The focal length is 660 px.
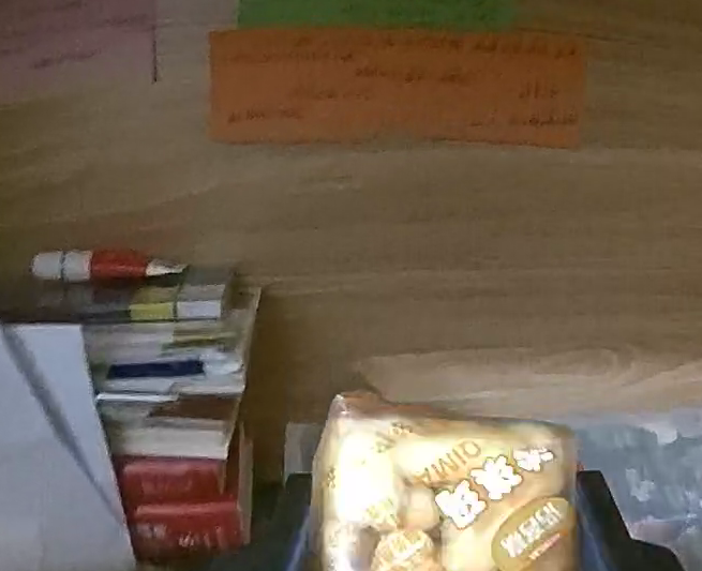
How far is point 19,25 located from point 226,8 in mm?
116

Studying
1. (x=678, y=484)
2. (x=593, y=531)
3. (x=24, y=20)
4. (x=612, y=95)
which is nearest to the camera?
(x=593, y=531)

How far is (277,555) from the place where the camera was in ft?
0.297

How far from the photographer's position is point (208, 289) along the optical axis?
0.344 m

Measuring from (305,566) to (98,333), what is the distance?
23.5cm

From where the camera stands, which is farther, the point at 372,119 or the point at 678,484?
the point at 678,484

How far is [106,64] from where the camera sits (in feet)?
1.054

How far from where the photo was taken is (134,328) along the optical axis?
1.001 feet

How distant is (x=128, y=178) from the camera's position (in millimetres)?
348

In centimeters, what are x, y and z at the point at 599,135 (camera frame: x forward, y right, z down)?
(35.7, 14.2, -8.9)

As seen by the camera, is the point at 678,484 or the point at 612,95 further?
the point at 678,484

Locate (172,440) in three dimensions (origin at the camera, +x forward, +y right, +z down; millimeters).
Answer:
(303, -87, 73)

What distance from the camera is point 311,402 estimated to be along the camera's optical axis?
416mm

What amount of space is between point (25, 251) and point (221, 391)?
0.559 feet

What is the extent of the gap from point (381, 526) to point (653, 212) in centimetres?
34.7

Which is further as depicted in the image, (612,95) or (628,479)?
(628,479)

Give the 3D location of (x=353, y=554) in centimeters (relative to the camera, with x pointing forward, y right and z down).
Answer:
(9.4, 0.0, 4.1)

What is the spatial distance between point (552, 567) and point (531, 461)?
18mm

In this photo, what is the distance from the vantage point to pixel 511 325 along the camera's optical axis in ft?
1.326

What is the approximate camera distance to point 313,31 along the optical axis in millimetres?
324

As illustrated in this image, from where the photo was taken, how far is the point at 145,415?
281 millimetres

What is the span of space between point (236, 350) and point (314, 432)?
6.2 centimetres

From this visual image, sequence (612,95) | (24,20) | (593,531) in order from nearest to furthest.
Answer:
(593,531)
(24,20)
(612,95)
